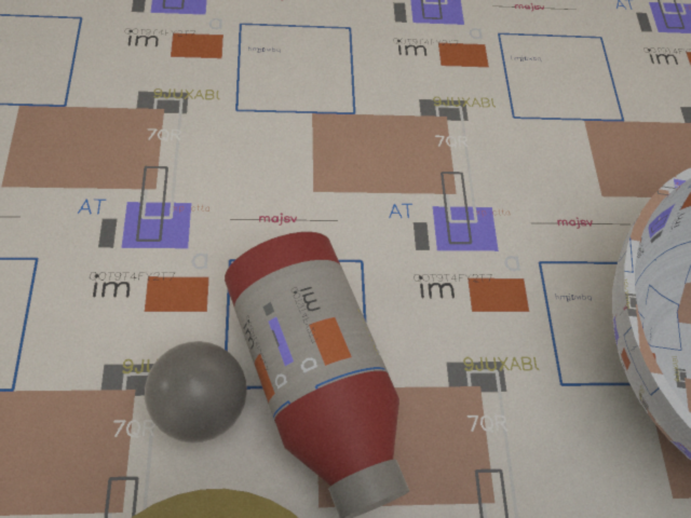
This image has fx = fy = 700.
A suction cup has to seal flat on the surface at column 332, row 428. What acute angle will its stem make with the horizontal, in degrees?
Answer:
54
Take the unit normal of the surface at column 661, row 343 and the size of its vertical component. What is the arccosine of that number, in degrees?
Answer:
0
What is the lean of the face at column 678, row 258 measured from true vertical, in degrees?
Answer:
37
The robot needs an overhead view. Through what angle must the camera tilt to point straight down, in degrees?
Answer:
27
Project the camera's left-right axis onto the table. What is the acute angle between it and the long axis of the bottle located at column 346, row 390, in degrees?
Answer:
68
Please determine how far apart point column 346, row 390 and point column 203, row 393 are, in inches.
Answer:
2.3
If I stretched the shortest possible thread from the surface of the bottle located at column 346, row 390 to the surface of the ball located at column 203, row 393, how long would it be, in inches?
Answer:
0.2
